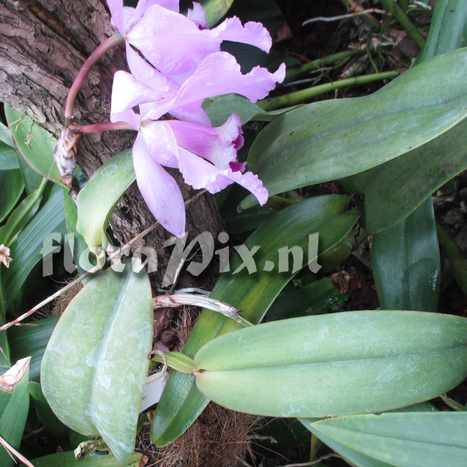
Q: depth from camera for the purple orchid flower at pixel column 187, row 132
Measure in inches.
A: 8.7
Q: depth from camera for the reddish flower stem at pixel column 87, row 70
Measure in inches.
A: 8.7
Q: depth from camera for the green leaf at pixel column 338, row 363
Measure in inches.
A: 9.4
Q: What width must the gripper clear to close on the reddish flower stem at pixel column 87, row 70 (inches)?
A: 0.2
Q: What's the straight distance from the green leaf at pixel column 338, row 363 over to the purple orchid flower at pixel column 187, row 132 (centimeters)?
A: 14.4
